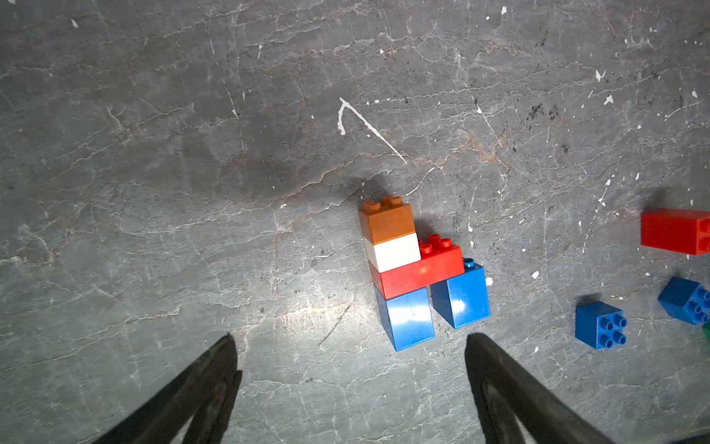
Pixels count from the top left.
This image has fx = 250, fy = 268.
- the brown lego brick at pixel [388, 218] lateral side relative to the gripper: right
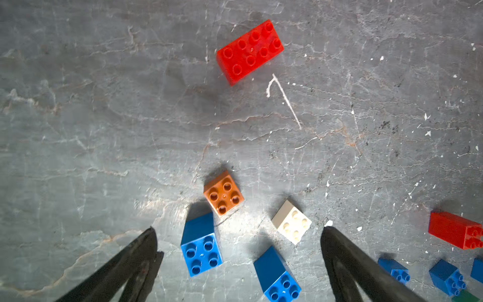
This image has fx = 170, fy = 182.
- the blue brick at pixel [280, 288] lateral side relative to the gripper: right
